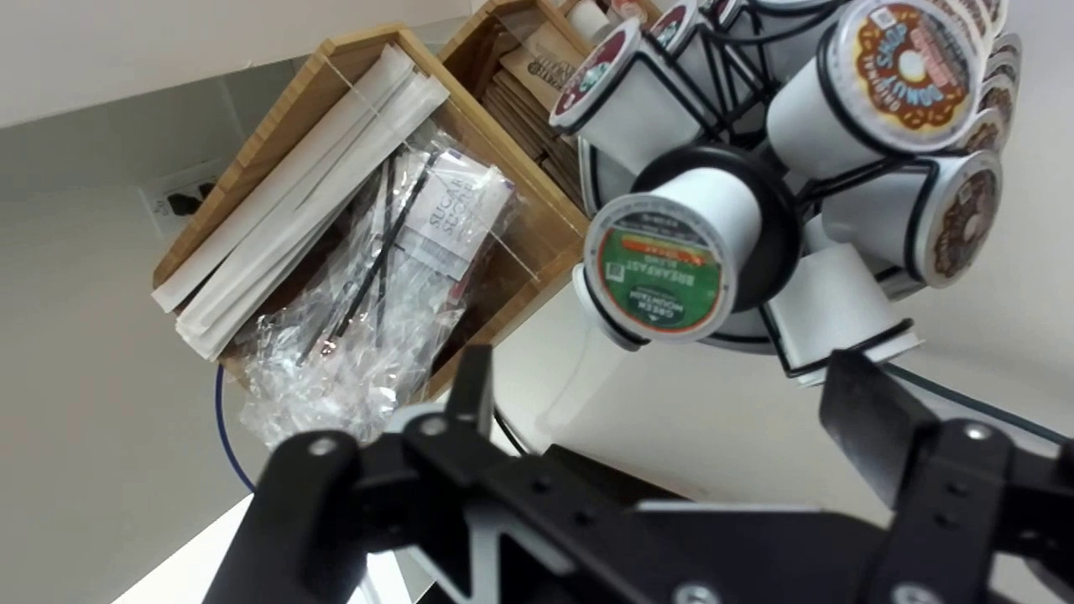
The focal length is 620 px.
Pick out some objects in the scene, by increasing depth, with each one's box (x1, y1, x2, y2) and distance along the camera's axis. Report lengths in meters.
1. coffee pod: [767, 0, 980, 180]; 0.178 m
2. coffee pod: [583, 168, 761, 343]; 0.189 m
3. coffee pod: [821, 151, 1003, 289]; 0.208 m
4. coffee pod: [763, 244, 921, 387]; 0.225 m
5. coffee pod: [549, 20, 702, 174]; 0.228 m
6. coffee pod: [951, 108, 1009, 154]; 0.246 m
7. coffee pod: [578, 138, 635, 219]; 0.267 m
8. coffee pod: [978, 74, 1018, 133]; 0.276 m
9. coffee pod: [984, 50, 1021, 86]; 0.314 m
10. coffee pod: [991, 33, 1023, 64]; 0.338 m
11. wooden organizer box: [153, 23, 588, 395]; 0.341 m
12. brown sugar packet: [501, 23, 585, 112]; 0.425 m
13. white electrical outlet: [139, 159, 227, 242]; 0.740 m

